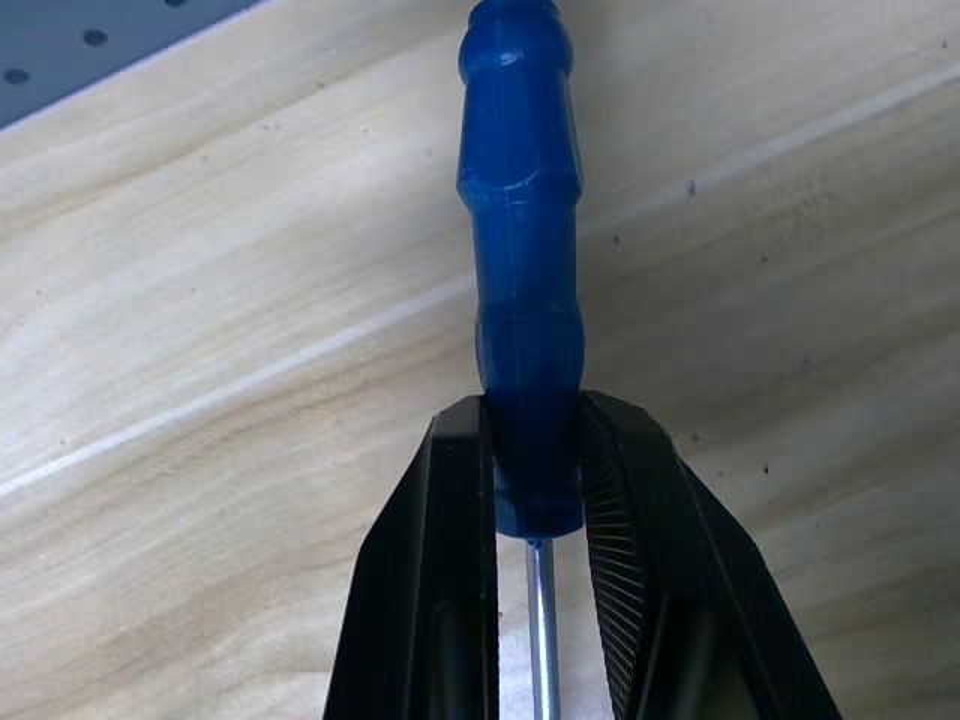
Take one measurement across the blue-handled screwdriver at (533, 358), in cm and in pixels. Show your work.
True size ≈ 1.7 cm
Edges: (477, 360), (582, 358)
Size in the image = √((582 - 477)² + (360 - 358)²) = 105 px
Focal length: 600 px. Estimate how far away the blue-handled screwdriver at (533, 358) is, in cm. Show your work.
Depth = focal length · true size / size in the image = 600 · 1.7 / 105 = 9.7 cm
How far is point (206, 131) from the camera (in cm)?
17.4
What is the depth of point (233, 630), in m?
0.155
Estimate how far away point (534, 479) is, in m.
0.096
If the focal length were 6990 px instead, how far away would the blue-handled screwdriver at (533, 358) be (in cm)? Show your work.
Depth = focal length · true size / size in the image = 6990 · 1.7 / 105 = 113.2 cm
